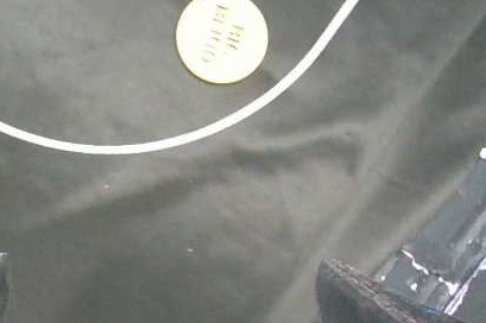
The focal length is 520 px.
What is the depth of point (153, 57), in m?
0.290
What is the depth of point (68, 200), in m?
0.294
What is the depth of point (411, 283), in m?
0.308
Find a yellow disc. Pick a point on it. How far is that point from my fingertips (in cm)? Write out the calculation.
Where the fingertips would meet: pixel (160, 267), depth ≈ 14.9 cm
Yellow disc: pixel (221, 32), depth ≈ 28.7 cm
Forward = object depth - fingertip depth = 28.7 - 14.9 = 13.8 cm
Right of the fingertips ≈ 3.2 cm
Down from the fingertips ≈ -11.5 cm
Total distance = √(forward² + right² + down²) = √(13.8² + 3.2² + (-11.5)²) = 18.2 cm
